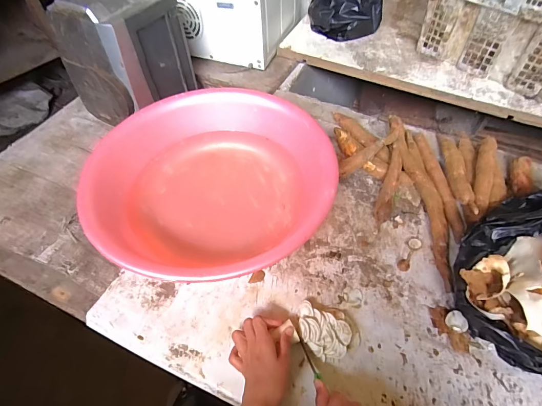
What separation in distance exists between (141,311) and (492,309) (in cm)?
53.0

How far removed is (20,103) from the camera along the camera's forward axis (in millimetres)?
1684

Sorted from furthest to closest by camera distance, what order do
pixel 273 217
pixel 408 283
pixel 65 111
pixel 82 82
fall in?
pixel 65 111, pixel 82 82, pixel 273 217, pixel 408 283

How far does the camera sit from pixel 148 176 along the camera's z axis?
2.100 ft

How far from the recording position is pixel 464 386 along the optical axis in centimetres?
43.5

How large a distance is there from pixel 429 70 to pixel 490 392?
0.695m

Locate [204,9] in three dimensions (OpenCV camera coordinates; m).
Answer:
(-0.158, -0.461, 0.765)

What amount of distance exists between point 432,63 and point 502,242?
52.7 centimetres

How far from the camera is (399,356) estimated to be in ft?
1.502

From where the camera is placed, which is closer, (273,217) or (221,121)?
(273,217)

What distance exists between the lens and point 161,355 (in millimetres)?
476

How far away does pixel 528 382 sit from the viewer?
433 millimetres

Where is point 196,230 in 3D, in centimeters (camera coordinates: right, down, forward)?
(-13.4, 5.0, 58.1)

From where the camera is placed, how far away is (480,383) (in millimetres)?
436

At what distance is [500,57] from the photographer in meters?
0.725

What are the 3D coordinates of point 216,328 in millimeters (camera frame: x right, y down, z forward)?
(-83, 191, 492)

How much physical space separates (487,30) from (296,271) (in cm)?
67.5

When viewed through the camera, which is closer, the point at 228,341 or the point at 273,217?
the point at 228,341

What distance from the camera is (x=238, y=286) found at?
0.532 m

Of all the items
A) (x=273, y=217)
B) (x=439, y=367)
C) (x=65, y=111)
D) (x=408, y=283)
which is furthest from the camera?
(x=65, y=111)

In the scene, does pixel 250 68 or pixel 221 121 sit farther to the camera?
pixel 250 68

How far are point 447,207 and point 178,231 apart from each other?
49.1 centimetres

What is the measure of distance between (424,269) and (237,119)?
0.458 metres
